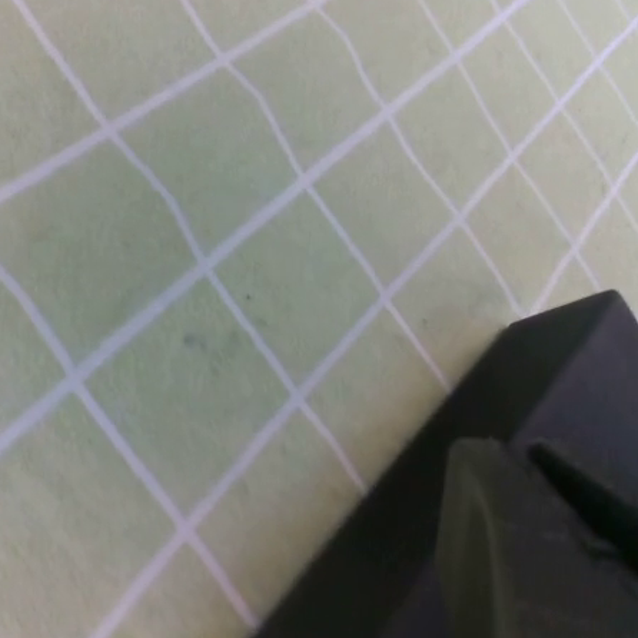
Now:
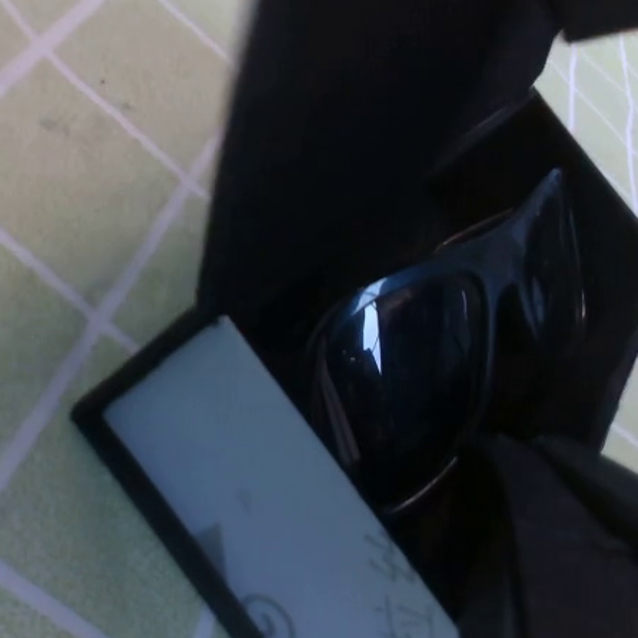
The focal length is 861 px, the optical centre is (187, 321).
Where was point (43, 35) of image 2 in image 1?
[209, 255]
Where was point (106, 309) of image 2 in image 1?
[193, 513]
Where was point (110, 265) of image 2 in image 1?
[207, 472]
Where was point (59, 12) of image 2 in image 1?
[228, 231]
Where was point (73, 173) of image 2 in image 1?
[199, 386]
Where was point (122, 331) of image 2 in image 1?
[200, 534]
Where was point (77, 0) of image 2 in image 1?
[248, 219]
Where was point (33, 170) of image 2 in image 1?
[167, 383]
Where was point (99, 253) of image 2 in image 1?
[200, 461]
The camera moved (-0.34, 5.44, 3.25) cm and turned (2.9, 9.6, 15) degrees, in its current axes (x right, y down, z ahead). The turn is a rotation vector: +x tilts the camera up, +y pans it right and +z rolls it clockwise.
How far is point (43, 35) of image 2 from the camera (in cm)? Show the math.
Same point in image 1: (209, 255)
Lens distortion: small
With the camera's turn undone = (209, 255) rotated by (-2.9, -9.6, -15) degrees = (53, 313)
Shift in y = 313 - 35 = 278 px
Pixels from centre = 313 - 321 = -8 px
Depth = (focal length * move down - pixels from centre * move ahead) / shift = (861 * 5.44 - (-8) * 3.25) / 278 = (4683.84 - (-26)) / 278 = 4709.84 / 278 = 16.9 cm
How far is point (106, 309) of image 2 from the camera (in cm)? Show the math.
Same point in image 1: (193, 513)
Lens distortion: small
With the camera's turn undone = (193, 513) rotated by (-2.9, -9.6, -15) degrees = (105, 571)
Shift in y = 571 - 309 = 262 px
Pixels from centre = 571 - 321 = 250 px
Depth = (focal length * move down - pixels from centre * move ahead) / shift = (861 * 5.44 - 250 * 3.25) / 262 = (4683.84 - 812.5) / 262 = 3871.34 / 262 = 14.8 cm
